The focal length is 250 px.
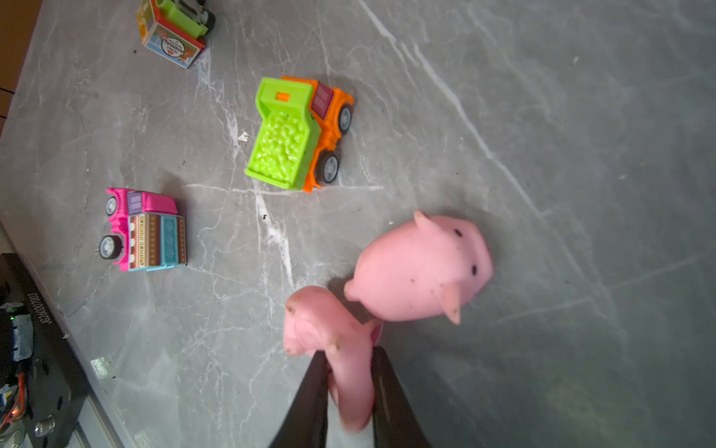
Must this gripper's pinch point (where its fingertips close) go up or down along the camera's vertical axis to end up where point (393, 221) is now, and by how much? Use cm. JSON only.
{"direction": "up", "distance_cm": 4.8}

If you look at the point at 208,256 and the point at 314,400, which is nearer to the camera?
the point at 314,400

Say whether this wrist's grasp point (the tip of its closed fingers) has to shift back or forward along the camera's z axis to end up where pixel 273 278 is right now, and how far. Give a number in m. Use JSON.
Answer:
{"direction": "forward", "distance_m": 0.036}

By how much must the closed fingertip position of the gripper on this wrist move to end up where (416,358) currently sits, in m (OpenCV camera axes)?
(0.028, 0.002, 0.005)

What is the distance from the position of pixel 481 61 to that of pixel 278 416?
174 mm

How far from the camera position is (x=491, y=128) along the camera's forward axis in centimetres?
9.7

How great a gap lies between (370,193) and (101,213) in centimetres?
23.2

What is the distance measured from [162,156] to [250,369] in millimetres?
148

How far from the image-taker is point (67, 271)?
22.0cm

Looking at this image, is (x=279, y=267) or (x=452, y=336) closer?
(x=452, y=336)

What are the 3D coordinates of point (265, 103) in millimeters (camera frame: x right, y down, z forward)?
(-34, -43, 102)

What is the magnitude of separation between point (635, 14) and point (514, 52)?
3.4 centimetres

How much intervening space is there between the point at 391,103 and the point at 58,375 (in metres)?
0.301

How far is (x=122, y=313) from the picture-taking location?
0.180m

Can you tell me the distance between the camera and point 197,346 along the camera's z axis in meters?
0.148

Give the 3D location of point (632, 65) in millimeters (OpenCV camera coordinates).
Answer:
(93, -46, 82)

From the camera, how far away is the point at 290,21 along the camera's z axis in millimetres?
142

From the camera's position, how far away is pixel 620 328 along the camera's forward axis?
77mm

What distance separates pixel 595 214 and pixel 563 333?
3.8cm

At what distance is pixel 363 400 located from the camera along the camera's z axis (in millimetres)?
75

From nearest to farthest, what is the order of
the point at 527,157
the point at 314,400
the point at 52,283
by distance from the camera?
the point at 314,400
the point at 527,157
the point at 52,283

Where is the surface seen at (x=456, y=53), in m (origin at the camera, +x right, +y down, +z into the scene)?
(0.045, -0.064, 0.104)

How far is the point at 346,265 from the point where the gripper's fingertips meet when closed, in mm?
36

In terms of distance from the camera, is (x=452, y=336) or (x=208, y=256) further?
(x=208, y=256)

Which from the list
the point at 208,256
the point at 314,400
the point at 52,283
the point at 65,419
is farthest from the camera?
the point at 52,283

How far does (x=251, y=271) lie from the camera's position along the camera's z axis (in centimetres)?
13.7

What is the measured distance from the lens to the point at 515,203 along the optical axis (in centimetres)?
9.1
